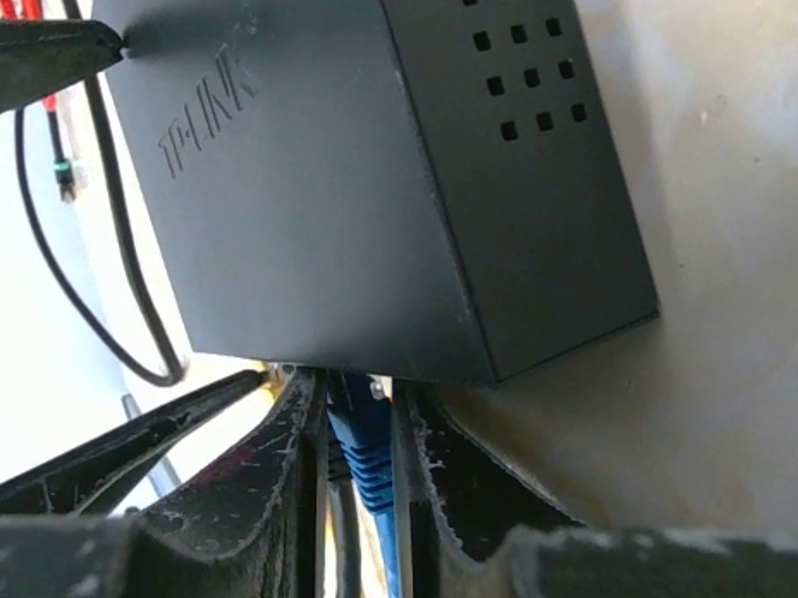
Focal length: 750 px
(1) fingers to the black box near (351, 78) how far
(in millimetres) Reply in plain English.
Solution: The Euclidean distance from the gripper fingertips to the black box is 77 mm.
